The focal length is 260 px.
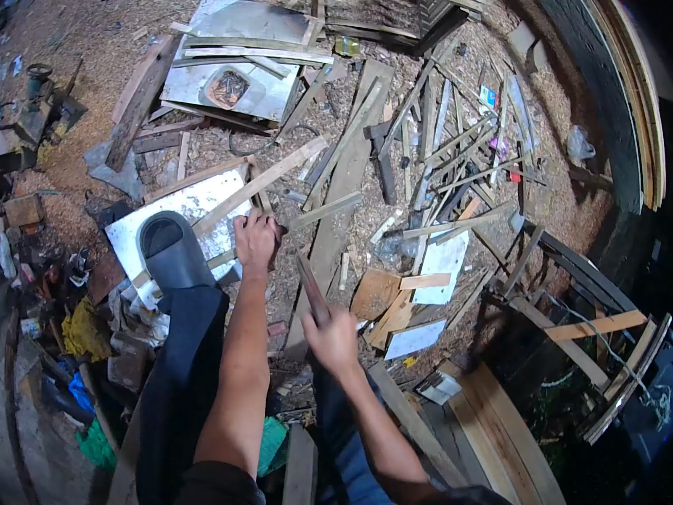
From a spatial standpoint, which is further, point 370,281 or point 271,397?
point 271,397

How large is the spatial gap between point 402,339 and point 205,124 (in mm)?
1154

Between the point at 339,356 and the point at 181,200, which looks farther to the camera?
the point at 181,200

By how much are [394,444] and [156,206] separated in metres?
0.591

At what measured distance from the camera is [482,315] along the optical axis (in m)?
1.269

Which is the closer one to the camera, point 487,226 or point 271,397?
point 487,226

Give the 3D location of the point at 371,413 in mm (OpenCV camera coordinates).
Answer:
(54, 224, 310)

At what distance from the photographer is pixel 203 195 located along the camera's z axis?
44.4 cm

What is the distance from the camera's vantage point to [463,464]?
1042mm

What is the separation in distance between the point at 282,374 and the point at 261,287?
868 mm

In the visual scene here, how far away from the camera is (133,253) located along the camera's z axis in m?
0.432

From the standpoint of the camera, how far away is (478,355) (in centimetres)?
137.4

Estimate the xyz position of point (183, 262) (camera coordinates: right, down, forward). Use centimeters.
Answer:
(-27.0, 1.7, 40.2)

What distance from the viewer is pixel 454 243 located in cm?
94.8

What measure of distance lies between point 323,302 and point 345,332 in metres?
0.055

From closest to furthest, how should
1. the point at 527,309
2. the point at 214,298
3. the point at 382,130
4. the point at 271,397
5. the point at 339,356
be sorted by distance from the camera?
1. the point at 339,356
2. the point at 214,298
3. the point at 382,130
4. the point at 527,309
5. the point at 271,397

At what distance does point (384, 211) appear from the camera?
2.979 feet

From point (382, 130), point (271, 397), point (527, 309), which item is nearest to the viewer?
point (382, 130)

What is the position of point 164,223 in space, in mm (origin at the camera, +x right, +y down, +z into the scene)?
(-308, -53, 391)

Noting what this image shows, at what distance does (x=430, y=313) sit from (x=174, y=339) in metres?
1.104

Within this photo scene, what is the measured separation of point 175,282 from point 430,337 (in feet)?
3.822

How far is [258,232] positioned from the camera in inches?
18.19

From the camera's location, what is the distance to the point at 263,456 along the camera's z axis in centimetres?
110.9
